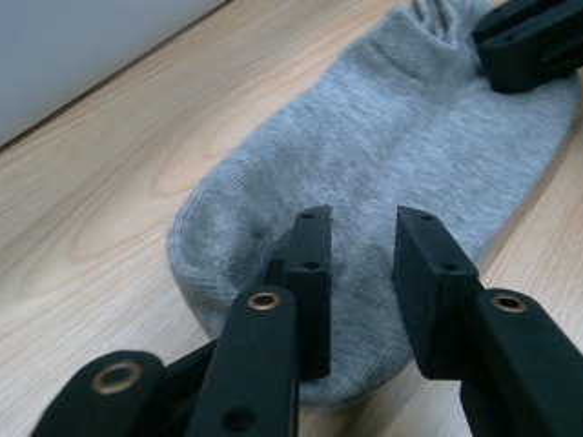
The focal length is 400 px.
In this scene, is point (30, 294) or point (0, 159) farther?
point (0, 159)

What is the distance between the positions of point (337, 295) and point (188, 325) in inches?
1.62

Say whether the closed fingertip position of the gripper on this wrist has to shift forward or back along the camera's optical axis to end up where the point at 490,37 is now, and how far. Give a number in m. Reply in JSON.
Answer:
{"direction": "forward", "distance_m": 0.027}

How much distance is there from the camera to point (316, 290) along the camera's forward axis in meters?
0.069

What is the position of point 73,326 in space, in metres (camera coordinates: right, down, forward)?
(-0.056, 0.028, 0.107)

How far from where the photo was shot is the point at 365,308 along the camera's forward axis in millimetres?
92

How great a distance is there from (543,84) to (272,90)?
10.0 centimetres

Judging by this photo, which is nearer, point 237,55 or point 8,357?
point 8,357

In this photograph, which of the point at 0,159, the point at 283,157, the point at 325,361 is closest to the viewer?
the point at 325,361

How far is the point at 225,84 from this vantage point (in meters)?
0.157

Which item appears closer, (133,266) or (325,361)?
(325,361)

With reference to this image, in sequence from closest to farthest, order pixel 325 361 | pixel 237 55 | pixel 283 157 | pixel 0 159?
pixel 325 361, pixel 283 157, pixel 0 159, pixel 237 55

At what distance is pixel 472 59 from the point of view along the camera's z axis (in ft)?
0.466

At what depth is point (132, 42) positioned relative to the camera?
15.4 cm

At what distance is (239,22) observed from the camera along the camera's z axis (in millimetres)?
179

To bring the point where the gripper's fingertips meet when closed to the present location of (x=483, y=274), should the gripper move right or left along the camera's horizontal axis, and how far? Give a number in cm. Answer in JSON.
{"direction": "right", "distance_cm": 3.4}

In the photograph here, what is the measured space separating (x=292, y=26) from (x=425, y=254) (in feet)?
0.471

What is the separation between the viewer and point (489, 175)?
11.3cm

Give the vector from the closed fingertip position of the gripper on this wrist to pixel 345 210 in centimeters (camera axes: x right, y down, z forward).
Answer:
(-0.6, -0.9, -0.7)

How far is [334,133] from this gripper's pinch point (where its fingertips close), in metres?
0.032

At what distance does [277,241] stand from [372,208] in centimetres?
2.8

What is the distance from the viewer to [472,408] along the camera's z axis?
0.065m

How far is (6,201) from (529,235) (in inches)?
6.43

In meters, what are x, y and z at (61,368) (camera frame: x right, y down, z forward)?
(-0.056, 0.037, 0.101)

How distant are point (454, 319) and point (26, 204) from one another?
0.127 metres

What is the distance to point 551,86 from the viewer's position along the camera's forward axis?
0.134m

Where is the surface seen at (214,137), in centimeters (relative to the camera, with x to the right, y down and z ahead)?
(-2.7, -2.9, 14.2)
